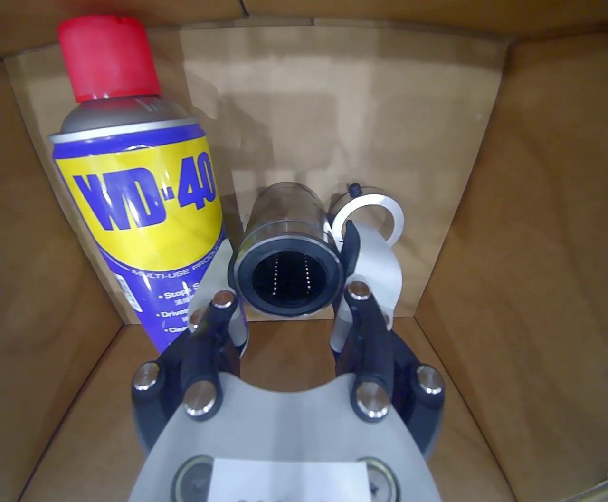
(1) Camera distance of pixel [388, 228] in cm?
Solution: 15.7 cm
(2) Camera distance of pixel [479, 238] in cm?
Solution: 14.4 cm
(3) Camera distance of pixel [210, 207] in cm?
Solution: 10.9 cm
(4) Camera distance of pixel [419, 181] in cm?
Solution: 15.1 cm
(5) Camera distance of the box floor located at [284, 342] in cm?
Solution: 18.4 cm
(6) Camera distance of pixel [116, 192] in cm?
Solution: 8.3 cm
(7) Give the depth of pixel [242, 200] relative to the camera. Answer in cm.
Solution: 15.6 cm
